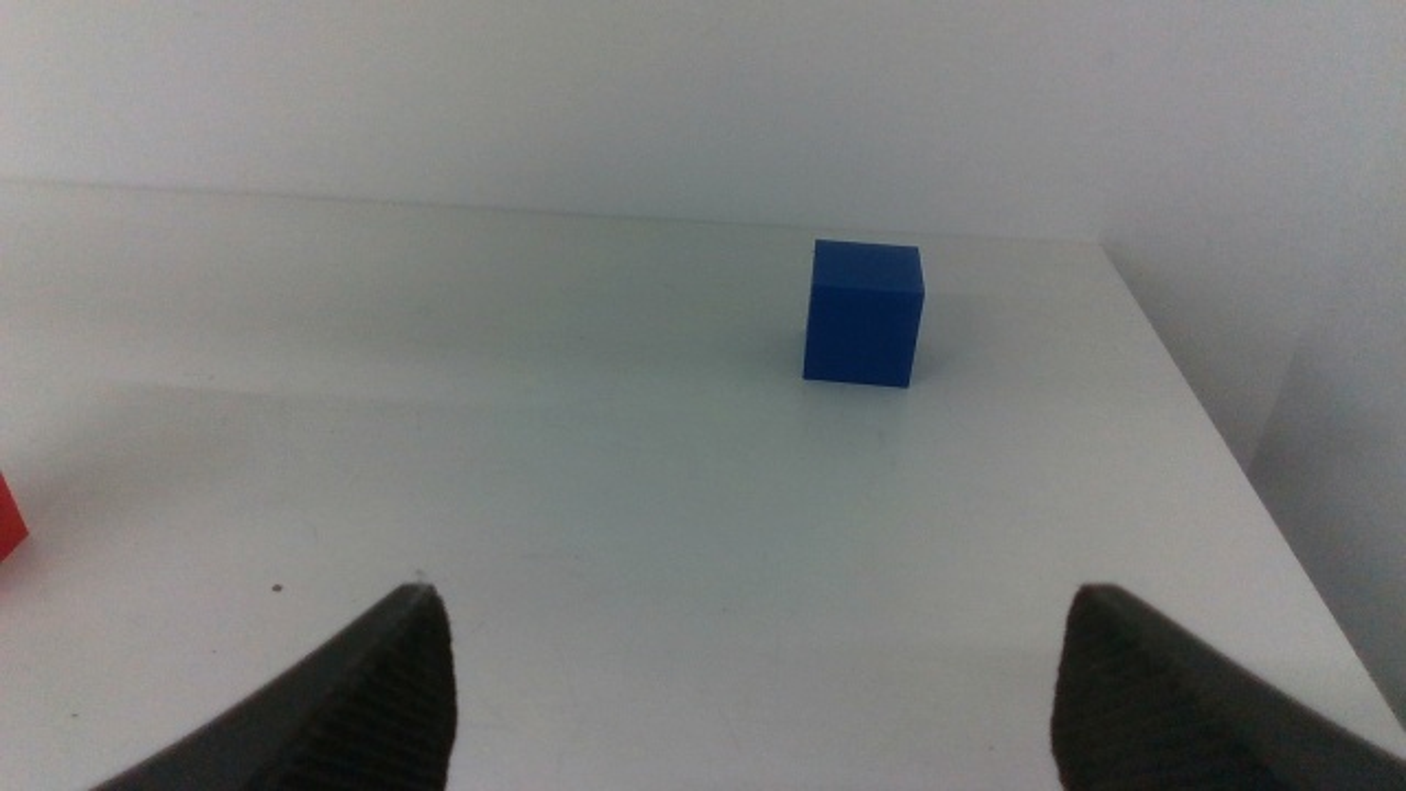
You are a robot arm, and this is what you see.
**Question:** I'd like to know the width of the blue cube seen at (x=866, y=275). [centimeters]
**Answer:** approx. 4.9 centimeters

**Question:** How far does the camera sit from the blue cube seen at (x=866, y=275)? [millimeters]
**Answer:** approx. 450 millimeters

